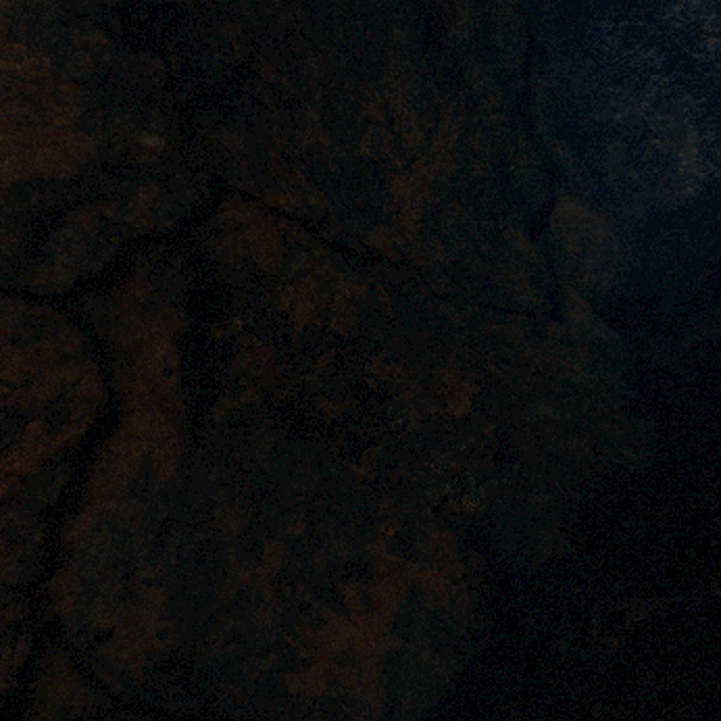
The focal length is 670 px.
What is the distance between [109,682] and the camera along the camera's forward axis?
2.59 metres

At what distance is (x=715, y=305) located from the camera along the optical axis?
4.82 m

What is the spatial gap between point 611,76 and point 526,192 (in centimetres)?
222

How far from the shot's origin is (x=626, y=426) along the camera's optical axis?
3.77 meters

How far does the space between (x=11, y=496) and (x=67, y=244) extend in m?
1.19

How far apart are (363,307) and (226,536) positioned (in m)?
1.45

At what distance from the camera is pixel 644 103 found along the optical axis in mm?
7275

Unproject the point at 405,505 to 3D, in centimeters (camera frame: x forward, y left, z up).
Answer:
(355, -23, -73)

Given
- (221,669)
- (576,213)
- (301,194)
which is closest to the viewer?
(221,669)

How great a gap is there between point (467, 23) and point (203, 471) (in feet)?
14.6

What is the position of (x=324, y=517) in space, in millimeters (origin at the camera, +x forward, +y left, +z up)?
(3339, 181, -749)

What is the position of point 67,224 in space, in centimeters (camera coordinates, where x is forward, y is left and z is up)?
(314, 142, 66)

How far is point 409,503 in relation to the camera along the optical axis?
11.7 feet

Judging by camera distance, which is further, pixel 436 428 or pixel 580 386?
pixel 580 386

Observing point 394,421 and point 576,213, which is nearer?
point 394,421

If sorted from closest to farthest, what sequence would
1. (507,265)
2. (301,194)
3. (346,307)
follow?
1. (346,307)
2. (301,194)
3. (507,265)

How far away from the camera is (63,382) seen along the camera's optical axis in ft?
8.84

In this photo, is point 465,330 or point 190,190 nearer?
point 190,190

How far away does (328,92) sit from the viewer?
455cm

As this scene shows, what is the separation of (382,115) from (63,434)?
137 inches

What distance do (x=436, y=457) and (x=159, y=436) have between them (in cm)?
144

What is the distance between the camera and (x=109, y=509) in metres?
2.77

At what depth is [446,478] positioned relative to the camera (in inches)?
142
